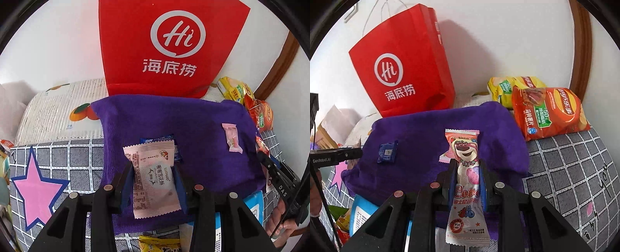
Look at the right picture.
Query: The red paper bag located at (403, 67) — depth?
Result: The red paper bag located at (403, 67) has a depth from the camera of 19.6 centimetres.
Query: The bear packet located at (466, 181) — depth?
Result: The bear packet located at (466, 181) has a depth from the camera of 9.9 centimetres.
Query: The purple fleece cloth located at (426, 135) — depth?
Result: The purple fleece cloth located at (426, 135) has a depth from the camera of 23.8 centimetres.
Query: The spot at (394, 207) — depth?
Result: The spot at (394, 207) has a depth from the camera of 4.9 centimetres.
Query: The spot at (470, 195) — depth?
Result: The spot at (470, 195) has a depth from the camera of 9.2 centimetres.
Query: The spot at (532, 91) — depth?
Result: The spot at (532, 91) has a depth from the camera of 19.0 centimetres.
